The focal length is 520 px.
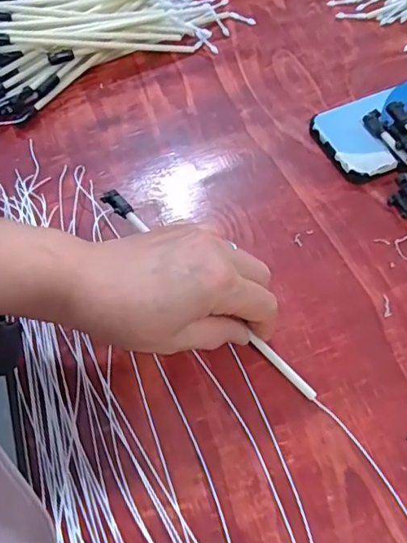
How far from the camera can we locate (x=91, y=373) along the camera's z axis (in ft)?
1.14

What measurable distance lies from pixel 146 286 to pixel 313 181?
0.678 ft

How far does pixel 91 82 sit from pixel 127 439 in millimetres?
339

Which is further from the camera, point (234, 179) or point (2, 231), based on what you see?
point (234, 179)

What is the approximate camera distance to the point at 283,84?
1.599 feet

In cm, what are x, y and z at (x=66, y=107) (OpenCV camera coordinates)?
(-13.1, -15.7, 48.1)

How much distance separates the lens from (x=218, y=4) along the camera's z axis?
0.55m

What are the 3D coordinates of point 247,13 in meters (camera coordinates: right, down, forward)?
(0.047, -0.283, 0.548)

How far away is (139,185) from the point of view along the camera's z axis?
1.399ft

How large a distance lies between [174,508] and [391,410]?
0.468 ft

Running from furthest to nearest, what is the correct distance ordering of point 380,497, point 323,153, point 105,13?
point 105,13 > point 323,153 > point 380,497

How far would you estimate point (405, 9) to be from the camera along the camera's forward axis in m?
0.53

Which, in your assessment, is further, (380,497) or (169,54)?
(169,54)

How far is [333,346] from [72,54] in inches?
13.96

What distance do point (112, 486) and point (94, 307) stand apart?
0.377 ft

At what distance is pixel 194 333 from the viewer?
30.9 centimetres

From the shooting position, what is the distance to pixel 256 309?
0.30m

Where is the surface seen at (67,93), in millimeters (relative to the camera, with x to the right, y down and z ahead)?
(-131, -173, 485)

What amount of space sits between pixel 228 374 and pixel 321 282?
96 millimetres

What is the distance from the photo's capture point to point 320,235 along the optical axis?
0.40 meters

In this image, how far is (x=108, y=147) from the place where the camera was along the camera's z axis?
452mm

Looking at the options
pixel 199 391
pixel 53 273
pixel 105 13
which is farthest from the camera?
pixel 105 13
